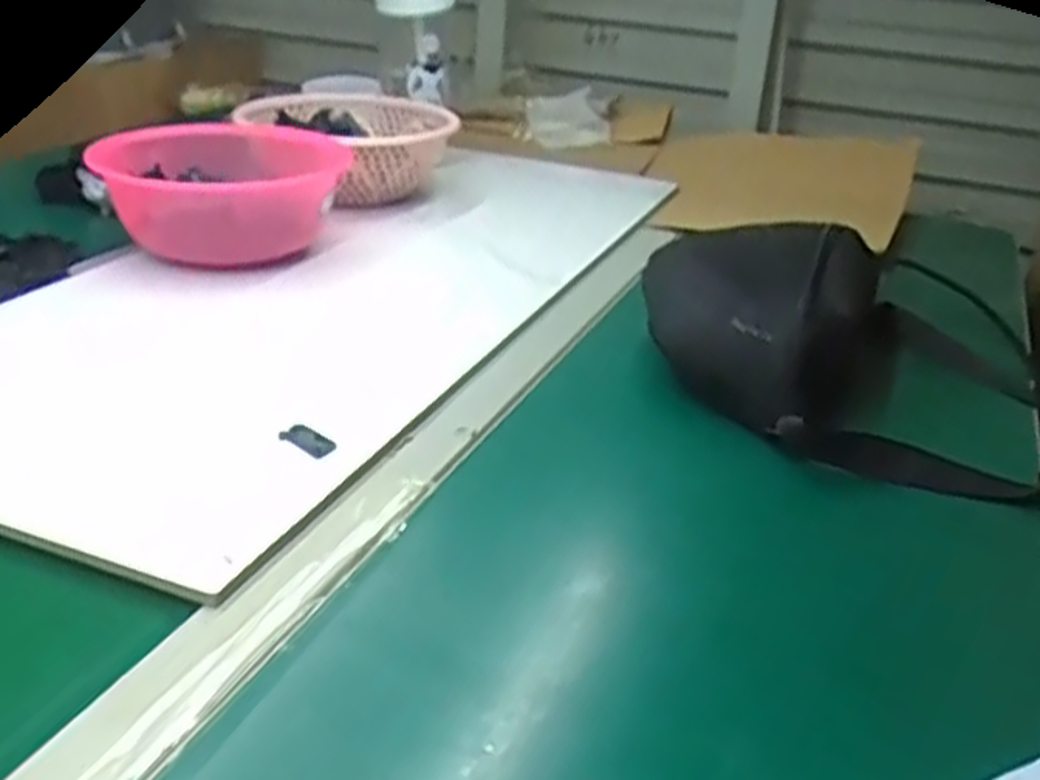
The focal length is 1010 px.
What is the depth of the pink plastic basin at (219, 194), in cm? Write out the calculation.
Endpoints: (81, 160), (354, 160)
Actual size ~ 21.9 cm
Apparent size = 354 - 81 = 273 px
Distance from the camera = focal length * actual size / apparent size = 1010 * 21.9 / 273 = 81.0 cm
